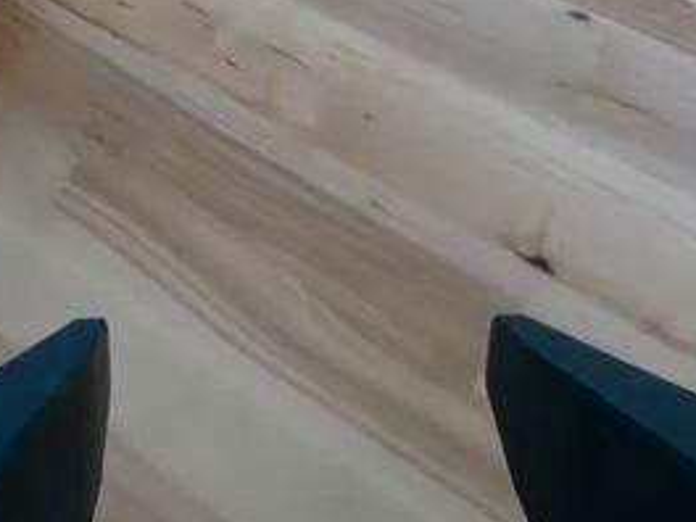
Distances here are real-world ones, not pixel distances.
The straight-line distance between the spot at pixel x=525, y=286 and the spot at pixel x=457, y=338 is 0.029 metres.
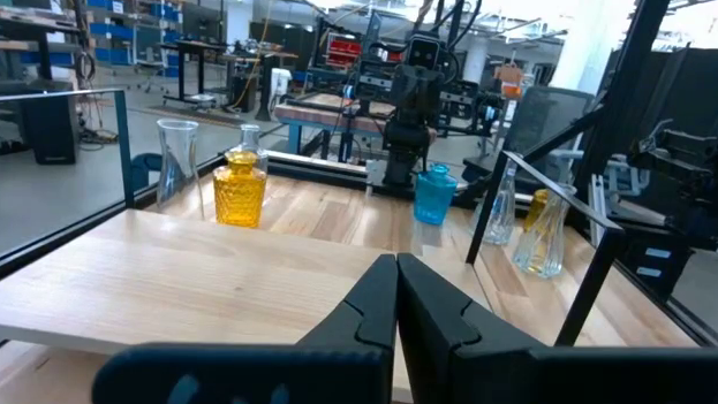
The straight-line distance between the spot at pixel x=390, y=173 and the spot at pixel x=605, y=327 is 0.454 metres.
